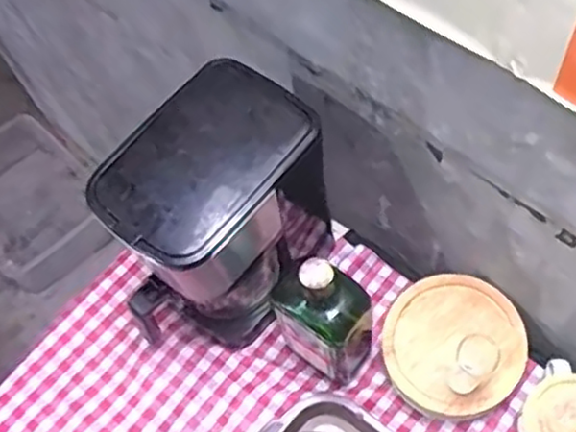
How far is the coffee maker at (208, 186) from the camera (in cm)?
70.6
